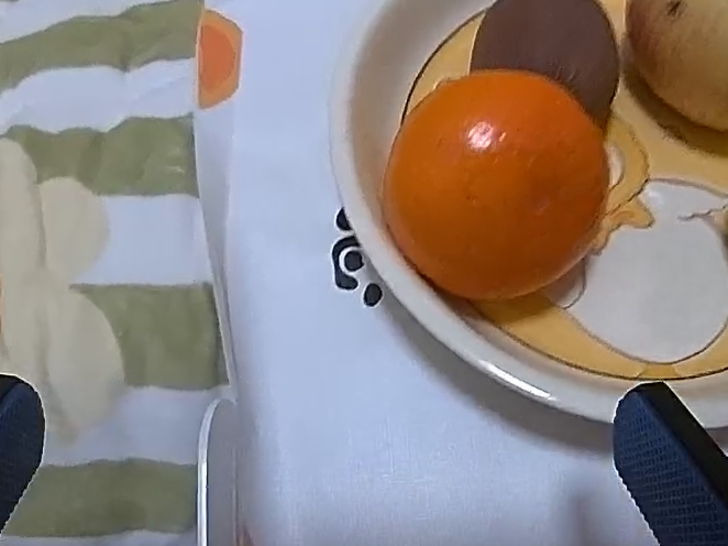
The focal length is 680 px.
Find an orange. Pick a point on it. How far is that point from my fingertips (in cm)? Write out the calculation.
Where the fingertips would meet: at (328, 367), depth: about 13.1 cm
Orange: at (498, 174), depth: about 15.5 cm
Forward = object depth - fingertip depth = 15.5 - 13.1 = 2.4 cm
Right of the fingertips: about 4.0 cm
Down from the fingertips: about -3.9 cm
Straight-line distance = sqrt(forward^2 + right^2 + down^2) = sqrt(2.4^2 + 4.0^2 + (-3.9)^2) = 6.1 cm
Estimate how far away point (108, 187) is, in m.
0.497
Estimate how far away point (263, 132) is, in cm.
24.3
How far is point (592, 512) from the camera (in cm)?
15.8
